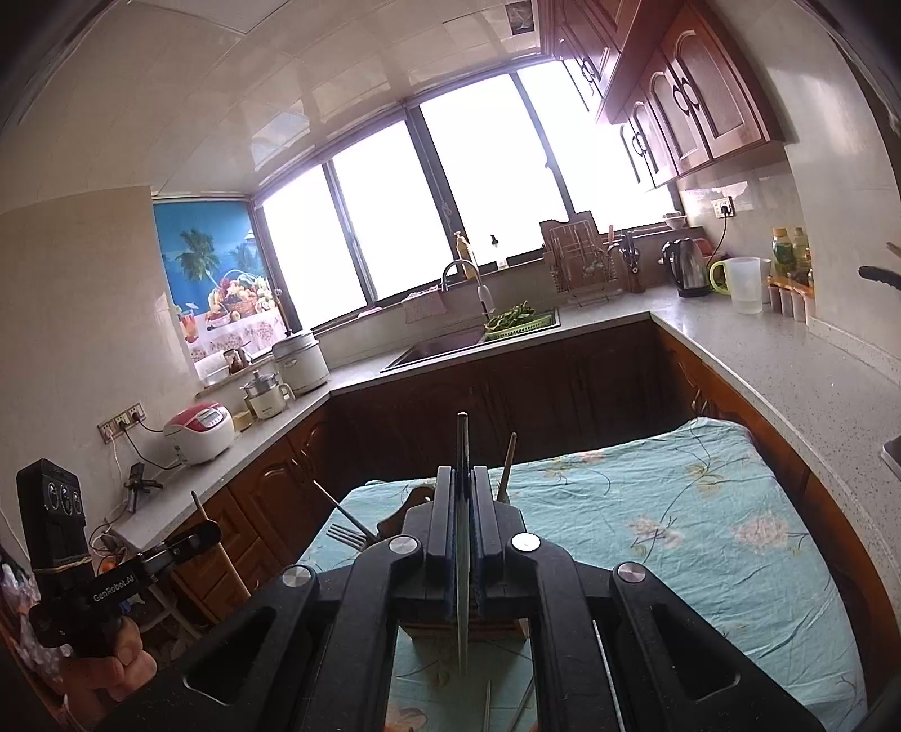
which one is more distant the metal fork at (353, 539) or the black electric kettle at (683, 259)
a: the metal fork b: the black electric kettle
b
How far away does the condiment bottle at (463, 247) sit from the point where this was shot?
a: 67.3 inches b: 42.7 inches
a
